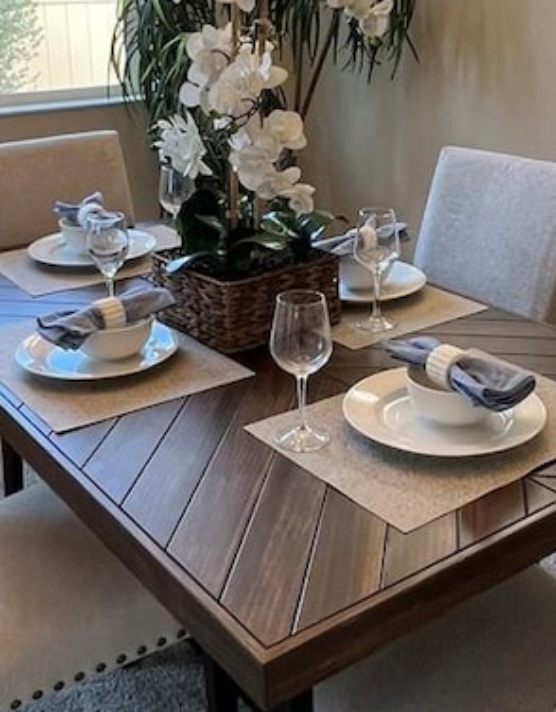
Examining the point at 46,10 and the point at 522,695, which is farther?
the point at 46,10

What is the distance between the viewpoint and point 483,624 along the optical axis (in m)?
1.38

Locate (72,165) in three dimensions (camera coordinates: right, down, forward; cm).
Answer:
(-52, -49, 244)

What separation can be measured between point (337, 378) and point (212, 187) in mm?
385

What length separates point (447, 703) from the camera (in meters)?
1.27

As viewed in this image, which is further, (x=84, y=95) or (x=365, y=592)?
(x=84, y=95)

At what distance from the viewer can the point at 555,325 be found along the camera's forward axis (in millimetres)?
1920

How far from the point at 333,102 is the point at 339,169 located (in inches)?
10.0

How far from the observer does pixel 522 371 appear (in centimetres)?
147

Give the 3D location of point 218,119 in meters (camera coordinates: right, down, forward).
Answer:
(-0.09, -0.37, 1.48)

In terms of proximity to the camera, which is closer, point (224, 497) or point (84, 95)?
point (224, 497)

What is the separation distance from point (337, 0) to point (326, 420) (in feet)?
2.31

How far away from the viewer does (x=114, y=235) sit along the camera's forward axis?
1.71m

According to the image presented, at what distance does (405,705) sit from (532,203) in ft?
3.49

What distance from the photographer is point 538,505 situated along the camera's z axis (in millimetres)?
1167

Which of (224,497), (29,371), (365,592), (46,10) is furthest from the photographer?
(46,10)

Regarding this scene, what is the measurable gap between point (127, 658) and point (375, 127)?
2.34m

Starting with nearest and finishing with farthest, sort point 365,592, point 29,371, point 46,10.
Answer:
1. point 365,592
2. point 29,371
3. point 46,10

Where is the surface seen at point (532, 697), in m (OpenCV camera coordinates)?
(0.32, 0.42, 1.26)

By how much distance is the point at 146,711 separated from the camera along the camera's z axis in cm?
198

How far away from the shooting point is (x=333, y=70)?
138 inches

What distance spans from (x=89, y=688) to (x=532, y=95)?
6.36ft

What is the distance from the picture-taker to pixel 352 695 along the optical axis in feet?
4.30
